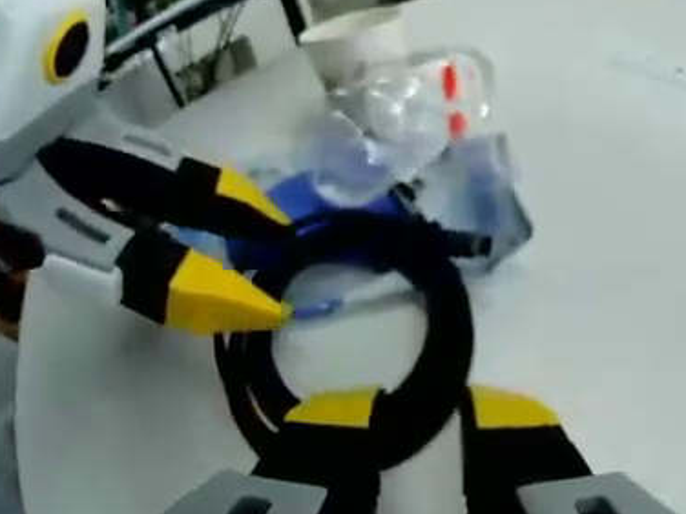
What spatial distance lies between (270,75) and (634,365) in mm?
499

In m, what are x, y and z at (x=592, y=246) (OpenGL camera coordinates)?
(0.109, 0.002, -0.145)

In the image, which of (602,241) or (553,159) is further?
(553,159)

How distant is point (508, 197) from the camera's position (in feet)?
0.49

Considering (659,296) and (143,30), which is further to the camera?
(143,30)

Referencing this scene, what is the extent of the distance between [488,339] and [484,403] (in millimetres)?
48

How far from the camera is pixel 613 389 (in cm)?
10.4

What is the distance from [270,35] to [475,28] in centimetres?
156.7

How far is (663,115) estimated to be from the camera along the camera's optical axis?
0.597 feet

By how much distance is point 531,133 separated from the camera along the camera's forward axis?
21.2 centimetres

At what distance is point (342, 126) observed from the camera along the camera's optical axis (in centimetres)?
17.6

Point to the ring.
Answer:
[447, 303]

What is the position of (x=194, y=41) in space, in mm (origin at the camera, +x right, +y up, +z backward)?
(-739, 961, -1502)

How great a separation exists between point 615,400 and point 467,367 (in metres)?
0.06

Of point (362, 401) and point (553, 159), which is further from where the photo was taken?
point (553, 159)

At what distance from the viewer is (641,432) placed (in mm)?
90

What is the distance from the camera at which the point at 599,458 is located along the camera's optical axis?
92 mm

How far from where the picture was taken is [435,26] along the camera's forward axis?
1.413 feet
